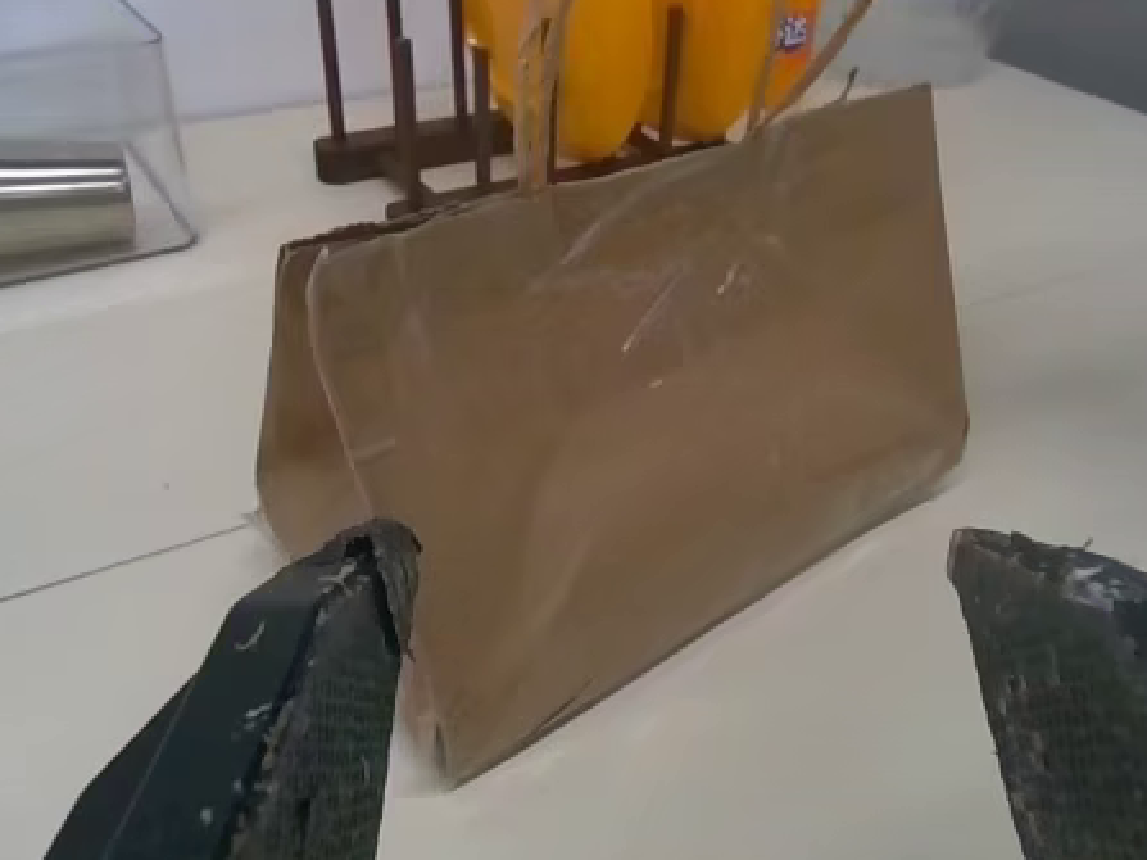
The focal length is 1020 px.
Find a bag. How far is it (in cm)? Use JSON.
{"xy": [632, 391], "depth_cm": 26.0}
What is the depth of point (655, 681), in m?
0.286
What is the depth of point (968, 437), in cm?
38.2
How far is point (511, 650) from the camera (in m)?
0.248
